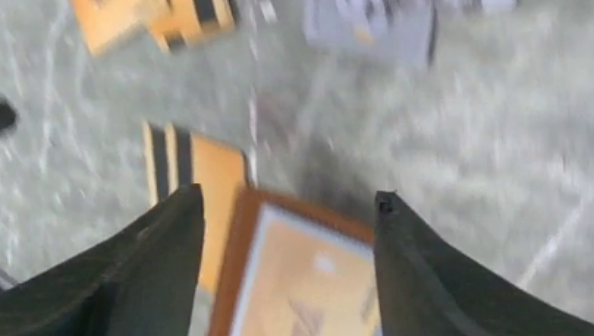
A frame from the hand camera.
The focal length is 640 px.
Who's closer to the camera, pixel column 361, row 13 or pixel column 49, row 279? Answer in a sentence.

Of pixel column 361, row 13 and pixel column 49, row 279, the lower depth value goes to pixel column 49, row 279.

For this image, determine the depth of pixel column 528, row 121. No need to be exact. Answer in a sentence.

The distance from the camera to pixel column 528, row 121 is 202mm.

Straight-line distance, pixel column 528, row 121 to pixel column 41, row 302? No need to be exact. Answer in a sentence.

The distance separating pixel column 528, row 121 and pixel column 41, row 302 is roughly 164mm.

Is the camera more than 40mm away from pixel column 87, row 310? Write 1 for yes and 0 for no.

1

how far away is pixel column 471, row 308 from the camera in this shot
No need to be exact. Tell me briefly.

The depth of pixel column 471, row 308 is 79mm.

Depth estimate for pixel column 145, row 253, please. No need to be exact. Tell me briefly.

The depth of pixel column 145, row 253 is 102mm.

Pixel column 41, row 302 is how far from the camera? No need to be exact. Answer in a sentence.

The z-distance from the camera to pixel column 41, row 302 is 82mm.

